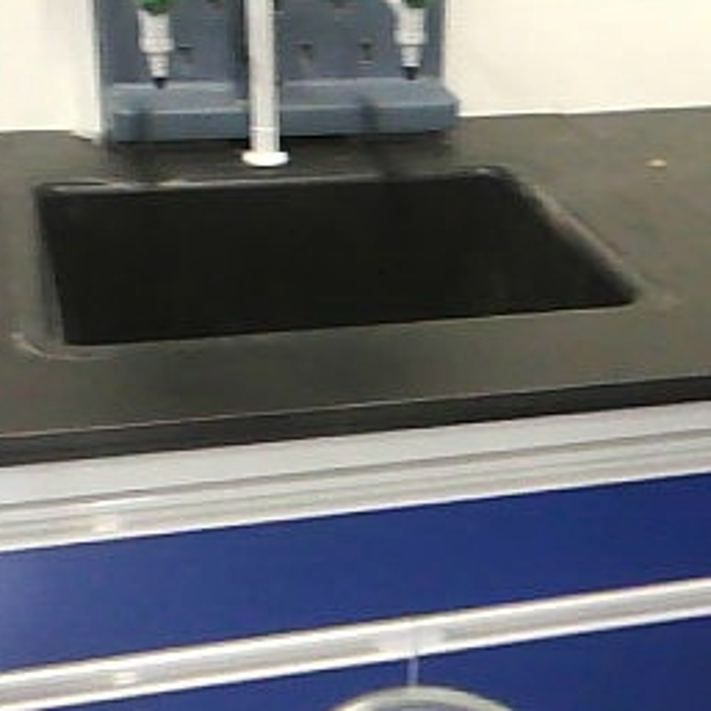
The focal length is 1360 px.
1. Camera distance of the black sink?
56.8 inches
